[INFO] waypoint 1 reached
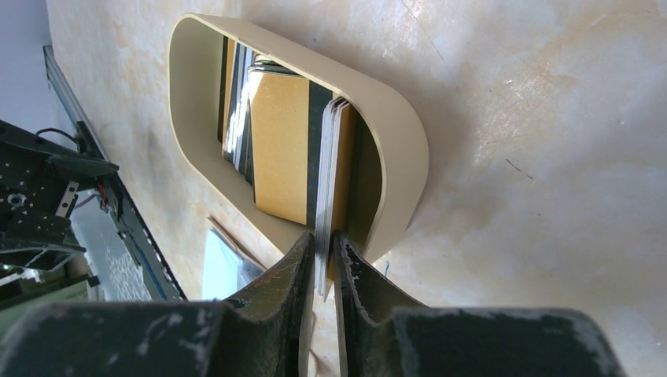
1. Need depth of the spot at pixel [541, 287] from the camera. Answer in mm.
The z-distance from the camera to the spot at pixel [541, 287] is 142 mm.
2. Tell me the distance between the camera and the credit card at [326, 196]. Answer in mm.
The camera sees the credit card at [326, 196] at a depth of 136 mm.
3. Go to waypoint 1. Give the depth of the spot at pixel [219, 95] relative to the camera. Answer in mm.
The depth of the spot at pixel [219, 95] is 258 mm.
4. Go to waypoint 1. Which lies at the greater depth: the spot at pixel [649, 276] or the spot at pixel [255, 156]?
Of the spot at pixel [649, 276] and the spot at pixel [255, 156], the one farther from the camera is the spot at pixel [255, 156].
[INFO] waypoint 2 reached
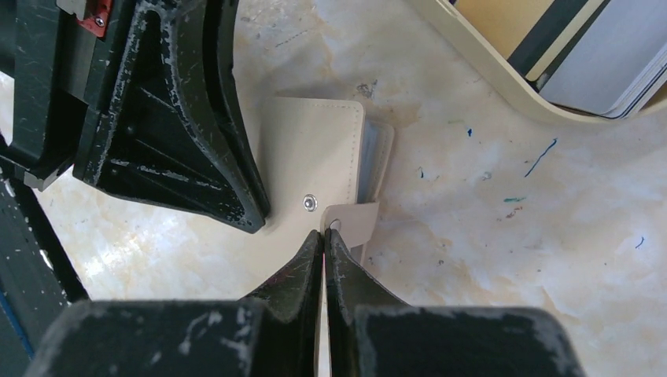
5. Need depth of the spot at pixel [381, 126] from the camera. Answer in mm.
Along the camera's viewing axis, the spot at pixel [381, 126] is 198 mm out.
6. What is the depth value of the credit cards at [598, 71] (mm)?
Measured from the camera, the credit cards at [598, 71] are 137 mm away.
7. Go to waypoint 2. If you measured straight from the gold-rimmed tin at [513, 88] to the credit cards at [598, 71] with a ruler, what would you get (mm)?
A string stretched from the gold-rimmed tin at [513, 88] to the credit cards at [598, 71] would measure 32 mm.
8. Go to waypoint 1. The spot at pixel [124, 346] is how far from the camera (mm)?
The depth of the spot at pixel [124, 346] is 30 mm.
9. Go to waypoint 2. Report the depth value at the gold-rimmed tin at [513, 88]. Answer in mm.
From the lens, the gold-rimmed tin at [513, 88] is about 150 mm away.
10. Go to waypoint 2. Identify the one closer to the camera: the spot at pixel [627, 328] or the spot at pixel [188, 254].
The nearer to the camera, of the spot at pixel [627, 328] and the spot at pixel [188, 254], is the spot at pixel [627, 328].
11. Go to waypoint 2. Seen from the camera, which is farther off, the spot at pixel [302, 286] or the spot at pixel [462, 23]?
Depth comparison of the spot at pixel [302, 286] and the spot at pixel [462, 23]: the farther is the spot at pixel [462, 23].
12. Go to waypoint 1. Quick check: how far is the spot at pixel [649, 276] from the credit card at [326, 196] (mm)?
From the spot at pixel [649, 276] to the credit card at [326, 196] it is 117 mm.
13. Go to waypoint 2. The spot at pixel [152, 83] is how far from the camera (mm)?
Measured from the camera, the spot at pixel [152, 83] is 118 mm away.
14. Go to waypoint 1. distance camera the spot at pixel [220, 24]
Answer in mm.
In camera coordinates, the spot at pixel [220, 24] has a depth of 183 mm.
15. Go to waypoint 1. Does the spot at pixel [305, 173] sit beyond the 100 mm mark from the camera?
Yes
